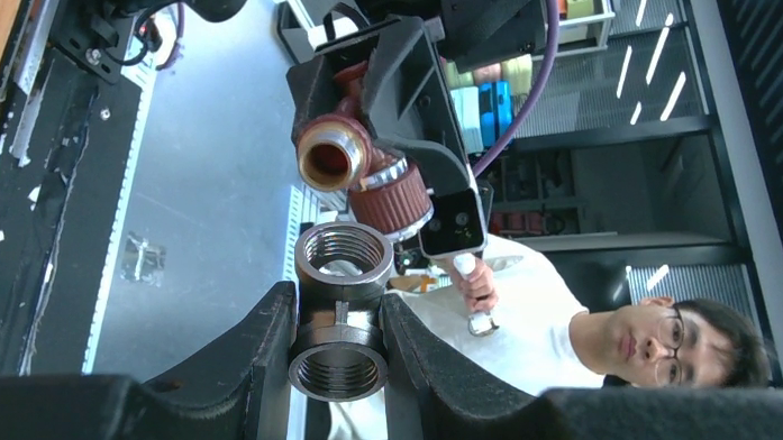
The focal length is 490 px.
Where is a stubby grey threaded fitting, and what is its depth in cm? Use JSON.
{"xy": [339, 358], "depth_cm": 12.2}
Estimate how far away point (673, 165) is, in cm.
397.2
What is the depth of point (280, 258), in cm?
76.7
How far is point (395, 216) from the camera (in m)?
0.227
